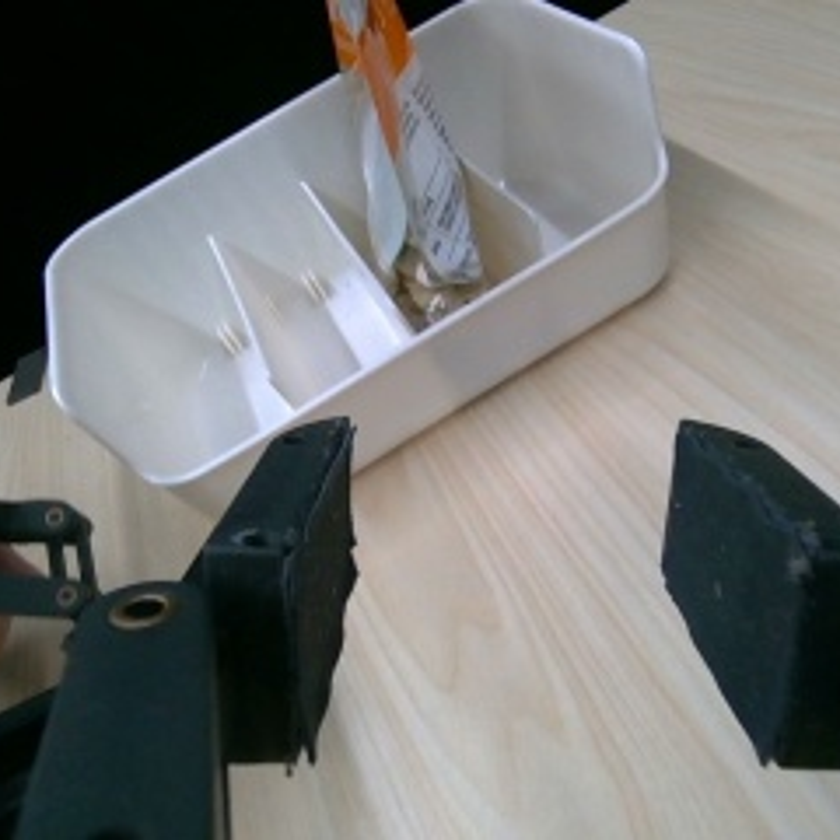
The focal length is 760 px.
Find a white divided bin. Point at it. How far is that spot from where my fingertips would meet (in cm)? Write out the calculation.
Where the fingertips would meet: at (496, 463), depth: about 11.2 cm
White divided bin: at (537, 246), depth: about 27.8 cm
Ahead = object depth - fingertip depth = 27.8 - 11.2 = 16.6 cm
Right of the fingertips: about 2.8 cm
Down from the fingertips: about -7.0 cm
Total distance = sqrt(ahead^2 + right^2 + down^2) = sqrt(16.6^2 + 2.8^2 + (-7.0)^2) = 18.2 cm
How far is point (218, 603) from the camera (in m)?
0.07
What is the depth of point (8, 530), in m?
0.21
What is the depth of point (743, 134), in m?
0.36
